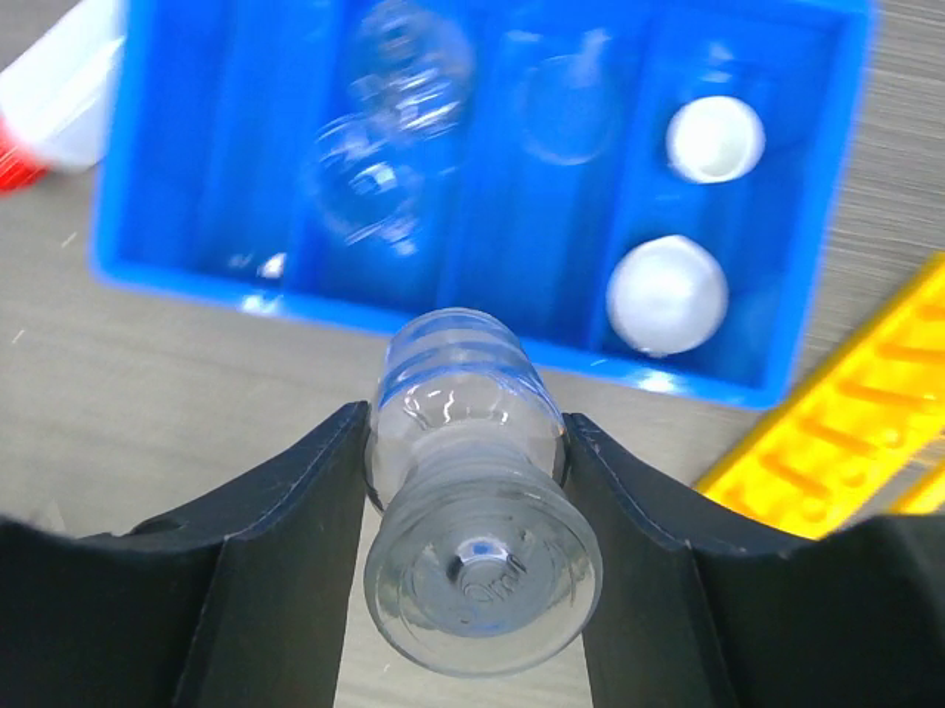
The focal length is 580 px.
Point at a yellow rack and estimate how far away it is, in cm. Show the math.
Location: (824, 450)
Opposite edges: (818, 367), (907, 460)
Apparent span = sqrt((907 - 818)**2 + (460 - 367)**2) = 129 px
Actual span ~ 7.4 cm
Distance = focal length * actual span / apparent span = 580 * 7.4 / 129 = 33.3 cm
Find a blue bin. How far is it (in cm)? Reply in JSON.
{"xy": [231, 81], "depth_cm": 35.2}
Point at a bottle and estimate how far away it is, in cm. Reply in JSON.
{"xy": [483, 571], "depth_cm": 9.1}
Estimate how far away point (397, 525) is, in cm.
9.0
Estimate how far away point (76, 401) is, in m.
0.375
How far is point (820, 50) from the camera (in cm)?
28.6
